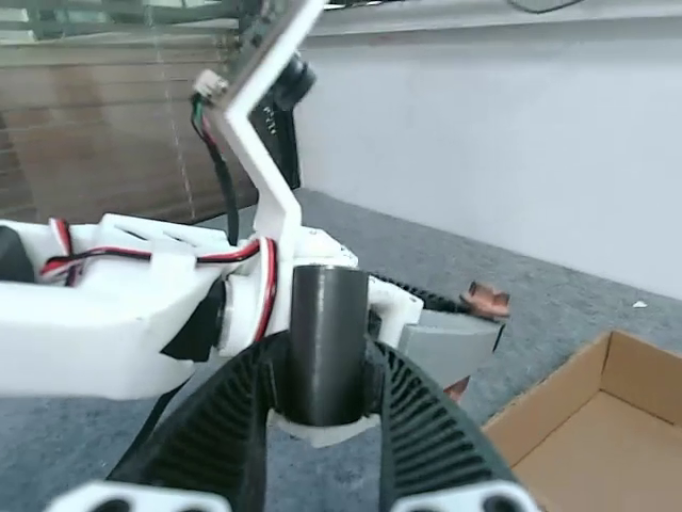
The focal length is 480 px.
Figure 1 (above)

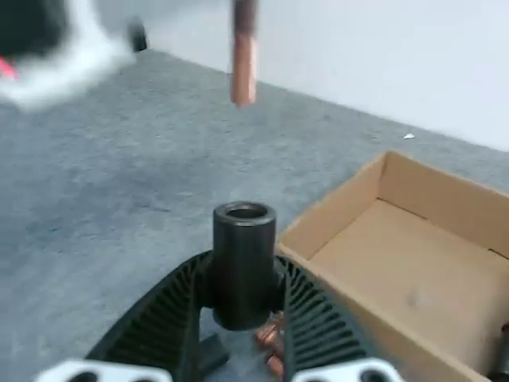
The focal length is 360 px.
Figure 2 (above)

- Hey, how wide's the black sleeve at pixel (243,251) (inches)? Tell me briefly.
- Maybe 0.8 in.
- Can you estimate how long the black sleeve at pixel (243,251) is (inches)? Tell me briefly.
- I'd say 1.6 in.
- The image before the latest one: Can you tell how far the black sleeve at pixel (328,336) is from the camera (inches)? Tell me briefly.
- That's 4.4 in.
